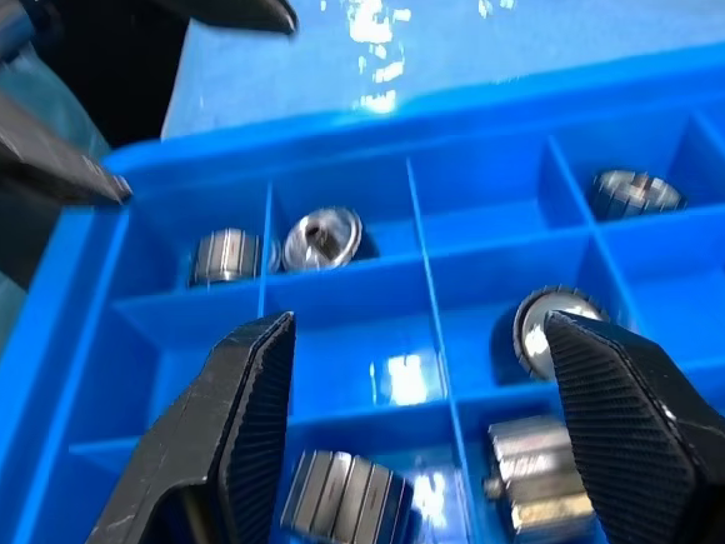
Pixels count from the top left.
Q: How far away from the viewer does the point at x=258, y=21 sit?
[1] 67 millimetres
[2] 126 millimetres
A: 2
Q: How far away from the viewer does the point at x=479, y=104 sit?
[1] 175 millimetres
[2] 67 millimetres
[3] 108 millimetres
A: 1
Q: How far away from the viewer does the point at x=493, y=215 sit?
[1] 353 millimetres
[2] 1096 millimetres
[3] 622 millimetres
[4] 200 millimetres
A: 4
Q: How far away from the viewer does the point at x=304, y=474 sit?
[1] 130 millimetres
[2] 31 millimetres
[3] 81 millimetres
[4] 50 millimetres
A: 1
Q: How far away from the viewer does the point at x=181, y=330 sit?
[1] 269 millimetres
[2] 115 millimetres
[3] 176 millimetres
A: 3
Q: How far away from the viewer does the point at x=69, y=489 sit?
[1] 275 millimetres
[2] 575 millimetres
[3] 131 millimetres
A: 3
